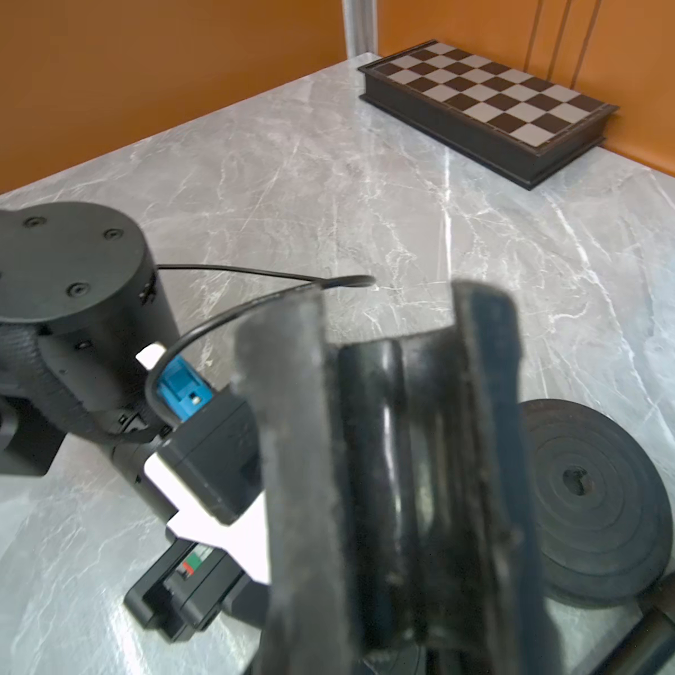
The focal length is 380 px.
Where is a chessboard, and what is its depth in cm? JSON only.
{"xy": [510, 118], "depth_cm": 44.5}
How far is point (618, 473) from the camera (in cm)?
22.3
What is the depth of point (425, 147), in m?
0.49
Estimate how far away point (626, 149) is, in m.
0.48
